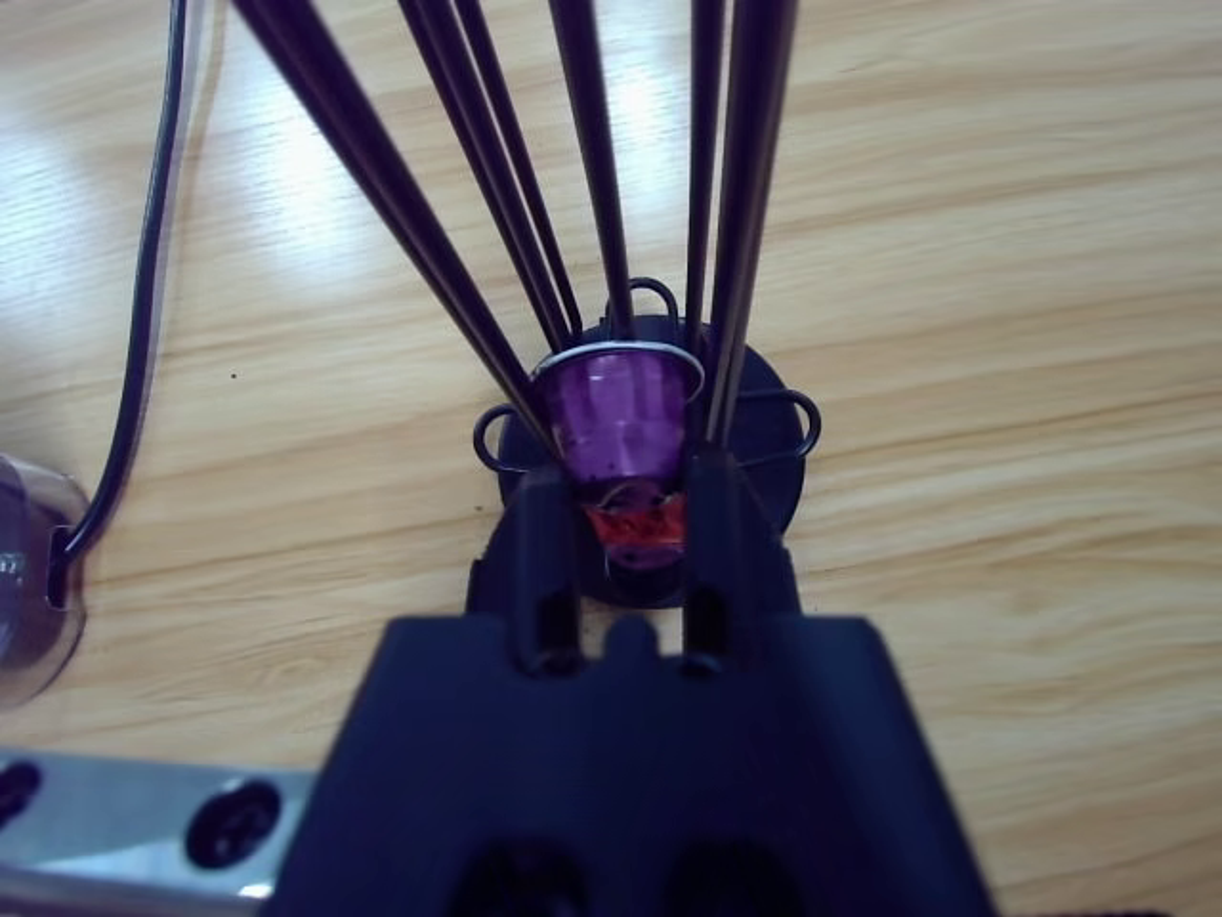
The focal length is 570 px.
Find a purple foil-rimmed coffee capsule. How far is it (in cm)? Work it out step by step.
Pixel: (617, 396)
Edge pixels: (618, 342), (618, 482)
Size in the image = 482 - 342 = 140 px
True size ≈ 2.9 cm
Depth = focal length * true size / size in the image = 570 * 2.9 / 140 = 11.8 cm
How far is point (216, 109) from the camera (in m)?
0.27
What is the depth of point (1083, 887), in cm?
16.6
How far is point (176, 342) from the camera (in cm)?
23.5
